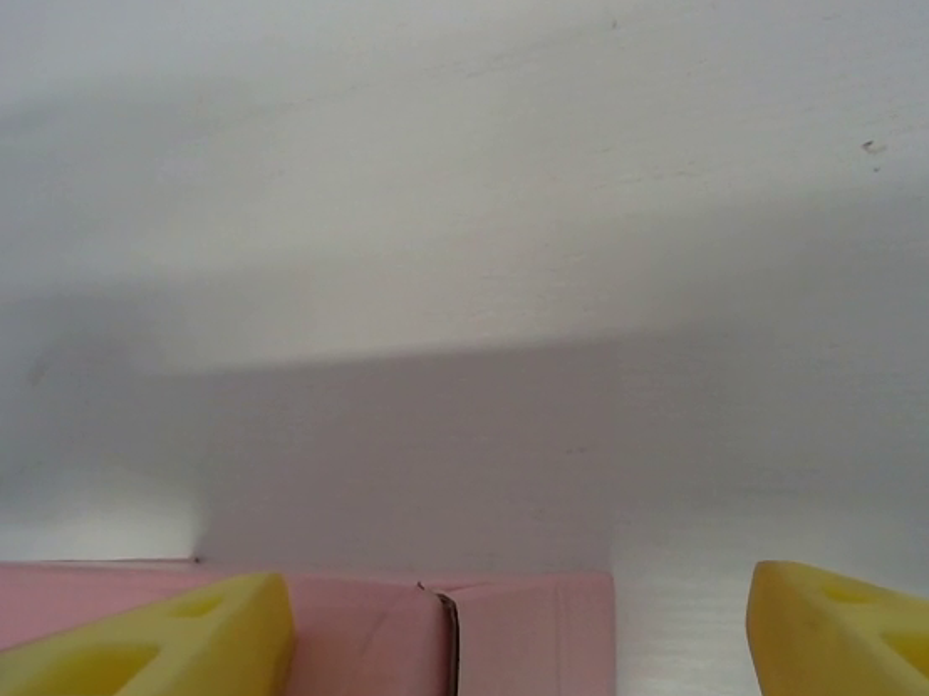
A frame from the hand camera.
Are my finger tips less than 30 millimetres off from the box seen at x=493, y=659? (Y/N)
Y
